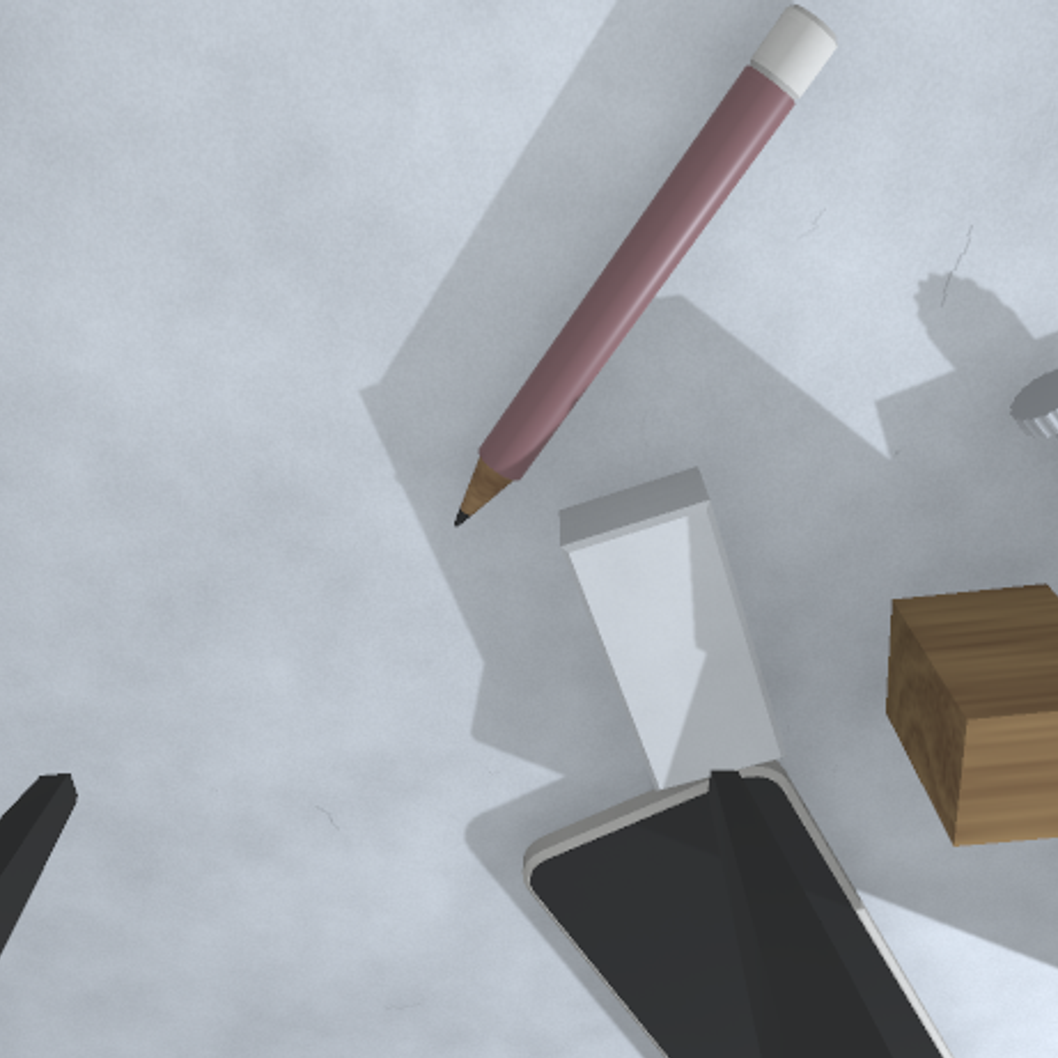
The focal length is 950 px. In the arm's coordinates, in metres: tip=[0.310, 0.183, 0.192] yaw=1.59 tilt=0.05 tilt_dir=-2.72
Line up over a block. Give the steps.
Block: at (671, 627)
Where the gripper would land: (454, 492)
Gap right in the picture ~ 0.047 m
Gap up in the picture ~ -0.023 m
Picture right, in the arm's axes = (cos(yaw), sin(yaw)) = (cos(1.59), sin(1.59)) = (-0.019, 1.000)
Picture up, in the arm's axes = (-sin(yaw), cos(yaw)) = (-1.000, -0.019)
Move = gap right * picture right + gap up * picture up = 0.047 * (-0.019, 1.000) + (-0.023) * (-1.000, -0.019) = (0.022, 0.047) m
Target = tip + move = (0.310, 0.183) + (0.022, 0.047) = (0.332, 0.230) m
Distance to move = sqrt(0.022**2 + 0.047**2) = 0.052 m
Lined up already (within 0.02 m)? 0.052 >= 0.02, so no
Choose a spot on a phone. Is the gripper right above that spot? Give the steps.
Phone: at (682, 937)
Where the gripper would land: (454, 492)
Gap right in the picture ~ 0.058 m
Gap up in the picture ~ -0.131 m
Picture right, in the arm's axes = (cos(yaw), sin(yaw)) = (cos(1.59), sin(1.59)) = (-0.019, 1.000)
Picture up, in the arm's axes = (-sin(yaw), cos(yaw)) = (-1.000, -0.019)
Move = gap right * picture right + gap up * picture up = 0.058 * (-0.019, 1.000) + (-0.131) * (-1.000, -0.019) = (0.130, 0.060) m
Target = tip + move = (0.310, 0.183) + (0.130, 0.060) = (0.440, 0.243) m
Distance to move = sqrt(0.130**2 + 0.060**2) = 0.143 m
Lined up (within 0.02 m)? 0.143 >= 0.02, so no
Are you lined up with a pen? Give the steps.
Pen: at (652, 249)
Where the gripper would land: (454, 492)
Gap right in the picture ~ 0.039 m
Gap up in the picture ~ 0.053 m
Picture right, in the arm's axes = (cos(yaw), sin(yaw)) = (cos(1.59), sin(1.59)) = (-0.019, 1.000)
Picture up, in the arm's axes = (-sin(yaw), cos(yaw)) = (-1.000, -0.019)
Move = gap right * picture right + gap up * picture up = 0.039 * (-0.019, 1.000) + 0.053 * (-1.000, -0.019) = (-0.054, 0.038) m
Target = tip + move = (0.310, 0.183) + (-0.054, 0.038) = (0.256, 0.221) m
Distance to move = sqrt((-0.054)**2 + 0.038**2) = 0.066 m
Lined up (within 0.02 m)? 0.066 >= 0.02, so no
